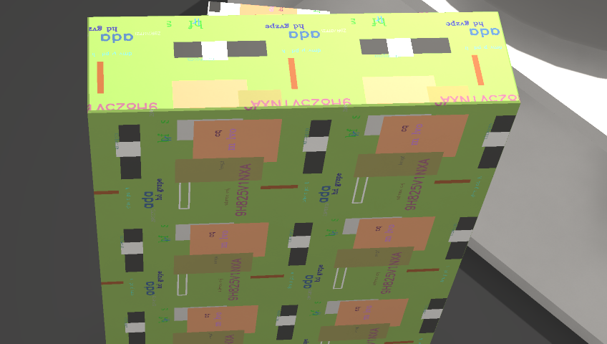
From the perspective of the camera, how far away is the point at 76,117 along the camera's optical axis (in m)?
0.883

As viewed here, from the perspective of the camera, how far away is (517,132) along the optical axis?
2.944 ft

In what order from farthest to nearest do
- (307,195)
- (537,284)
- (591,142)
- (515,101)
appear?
(591,142), (537,284), (307,195), (515,101)

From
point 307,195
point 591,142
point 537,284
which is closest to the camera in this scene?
point 307,195

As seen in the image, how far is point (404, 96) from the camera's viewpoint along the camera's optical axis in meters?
0.527

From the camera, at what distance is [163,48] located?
1.740ft

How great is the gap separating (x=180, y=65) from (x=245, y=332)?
20.4cm

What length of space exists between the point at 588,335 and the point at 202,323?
0.919ft

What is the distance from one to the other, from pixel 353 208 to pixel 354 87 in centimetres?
7.9

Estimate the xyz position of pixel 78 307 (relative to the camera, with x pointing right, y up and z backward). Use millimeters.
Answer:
(-143, -86, -798)

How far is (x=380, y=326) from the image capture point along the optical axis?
689 millimetres

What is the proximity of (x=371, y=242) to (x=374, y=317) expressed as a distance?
0.259ft

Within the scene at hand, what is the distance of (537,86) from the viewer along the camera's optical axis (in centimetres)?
70.5

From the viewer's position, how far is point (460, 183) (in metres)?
0.579

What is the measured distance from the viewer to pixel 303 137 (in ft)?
1.761

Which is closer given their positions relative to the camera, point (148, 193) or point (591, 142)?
point (148, 193)

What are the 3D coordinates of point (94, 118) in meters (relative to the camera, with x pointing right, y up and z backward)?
(-0.085, 0.022, -0.512)

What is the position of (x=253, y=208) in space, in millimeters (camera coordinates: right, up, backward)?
(-23, -17, -579)

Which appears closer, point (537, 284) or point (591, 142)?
point (537, 284)

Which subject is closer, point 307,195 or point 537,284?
point 307,195

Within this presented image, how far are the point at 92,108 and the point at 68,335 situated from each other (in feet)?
1.023

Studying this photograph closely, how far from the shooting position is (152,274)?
61.8 centimetres

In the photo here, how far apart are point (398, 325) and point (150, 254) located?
15.9 cm
